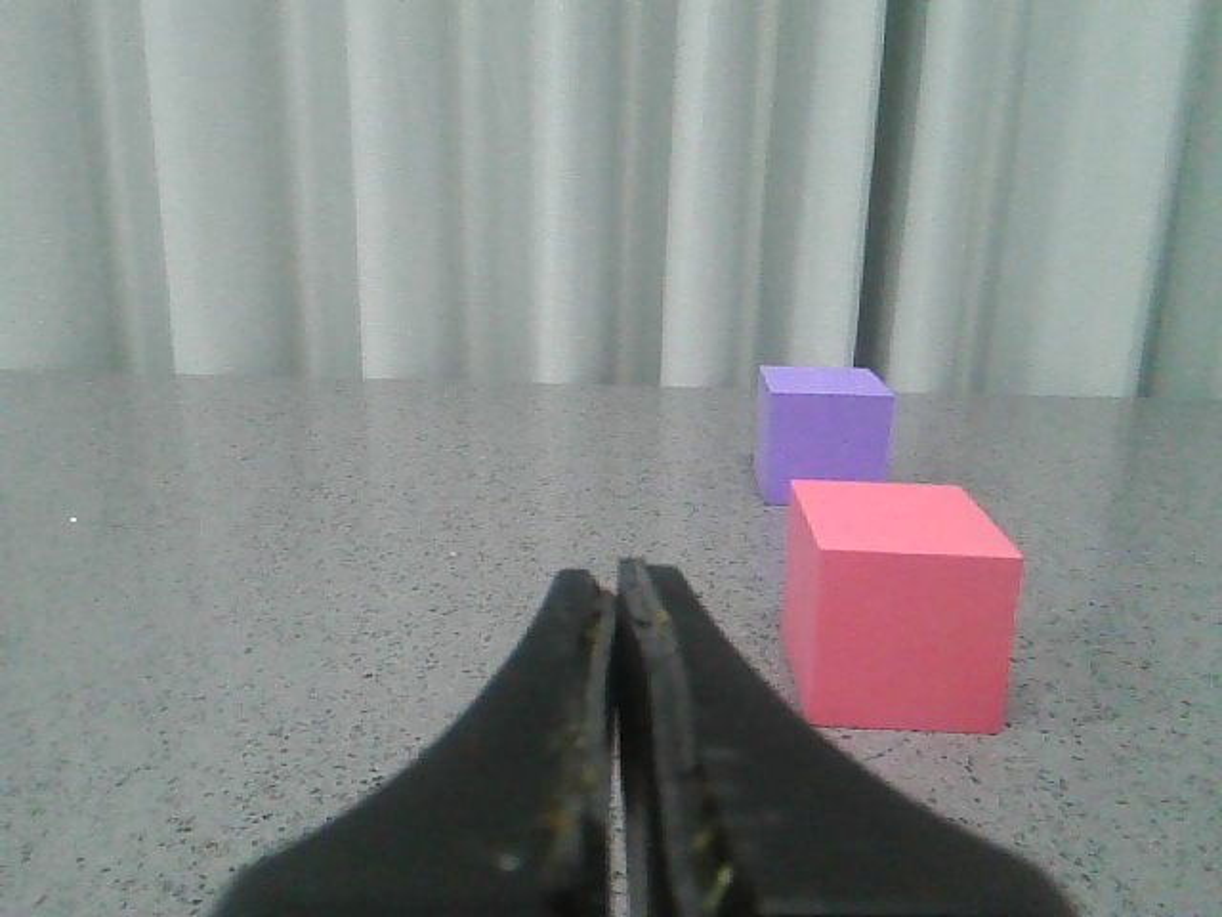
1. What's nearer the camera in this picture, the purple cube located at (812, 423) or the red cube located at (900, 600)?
red cube
